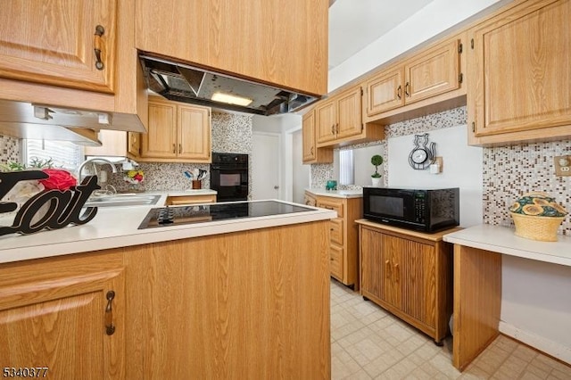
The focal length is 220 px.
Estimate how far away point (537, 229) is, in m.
1.237
